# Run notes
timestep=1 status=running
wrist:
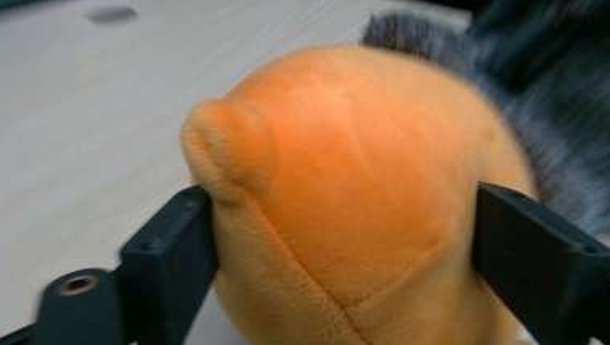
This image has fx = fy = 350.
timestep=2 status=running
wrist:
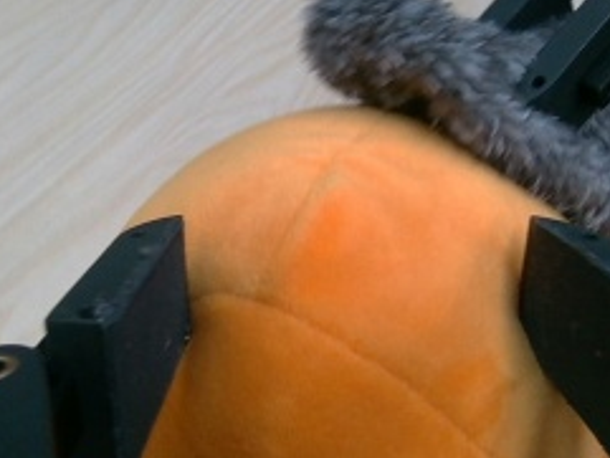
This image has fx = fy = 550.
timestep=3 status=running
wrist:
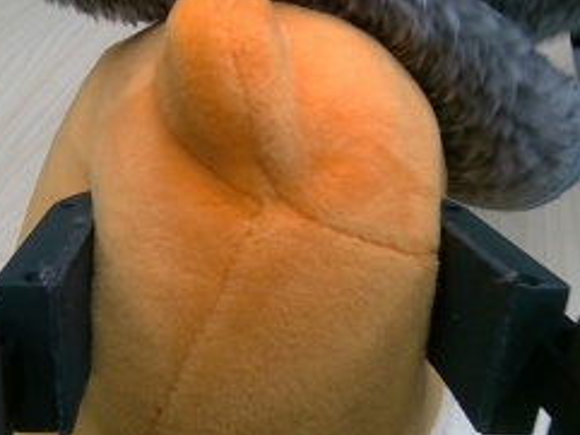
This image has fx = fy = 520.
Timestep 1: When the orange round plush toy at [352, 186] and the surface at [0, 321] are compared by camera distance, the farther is the surface at [0, 321].
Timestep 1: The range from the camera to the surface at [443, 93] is 3.8 inches.
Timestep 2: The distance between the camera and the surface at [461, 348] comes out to 3.4 inches.
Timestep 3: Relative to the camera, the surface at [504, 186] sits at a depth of 5.3 inches.
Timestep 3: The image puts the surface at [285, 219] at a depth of 2.9 inches.
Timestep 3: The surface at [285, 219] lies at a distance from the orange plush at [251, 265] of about 0.3 inches.
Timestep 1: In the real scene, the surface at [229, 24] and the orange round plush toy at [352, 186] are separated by 14.1 inches, point to point.
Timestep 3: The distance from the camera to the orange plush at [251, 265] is 2.9 inches.
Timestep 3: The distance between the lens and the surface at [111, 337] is 3.0 inches.
